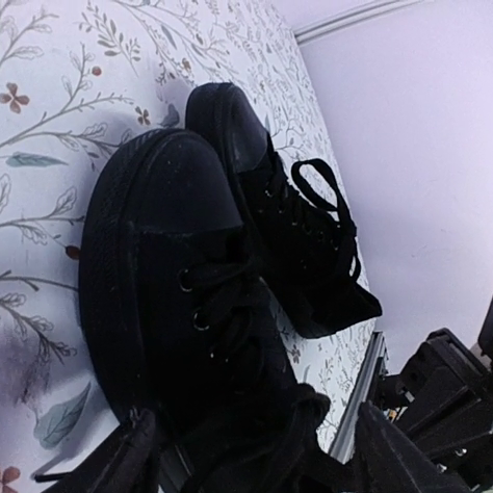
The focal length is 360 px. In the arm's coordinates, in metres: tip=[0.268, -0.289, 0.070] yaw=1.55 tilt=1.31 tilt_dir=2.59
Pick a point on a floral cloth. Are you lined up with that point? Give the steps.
Floral cloth: pixel (40, 87)
Going straight down, the gripper lands at: (110, 417)
Offset right in the image ≈ -0.076 m
Offset up in the image ≈ 0.118 m
Image right, in the arm's axes = (cos(yaw), sin(yaw)) = (cos(1.55), sin(1.55)) = (0.021, 1.000)
Image up, in the arm's axes = (-sin(yaw), cos(yaw)) = (-1.000, 0.021)
Move = offset right × image right + offset up × image up = -0.076 × (0.021, 1.000) + 0.118 × (-1.000, 0.021) = (-0.120, -0.074) m
Goal = tip + move = (0.268, -0.289) + (-0.120, -0.074) = (0.148, -0.363) m
Distance to move = √((-0.120)² + (-0.074)²) = 0.141 m
Lined up (within 0.02 m)? 0.141 ≥ 0.02, so no
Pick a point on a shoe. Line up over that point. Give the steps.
Shoe: pixel (305, 249)
Going straight down, the gripper lands at: (110, 417)
Offset right in the image ≈ 0.108 m
Offset up in the image ≈ 0.120 m
Image right, in the arm's axes = (cos(yaw), sin(yaw)) = (cos(1.55), sin(1.55)) = (0.021, 1.000)
Image up, in the arm's axes = (-sin(yaw), cos(yaw)) = (-1.000, 0.021)
Move = offset right × image right + offset up × image up = 0.108 × (0.021, 1.000) + 0.120 × (-1.000, 0.021) = (-0.118, 0.111) m
Goal = tip + move = (0.268, -0.289) + (-0.118, 0.111) = (0.150, -0.178) m
Distance to move = √((-0.118)² + 0.111²) = 0.162 m
Lined up already (within 0.02 m)? 0.162 ≥ 0.02, so no
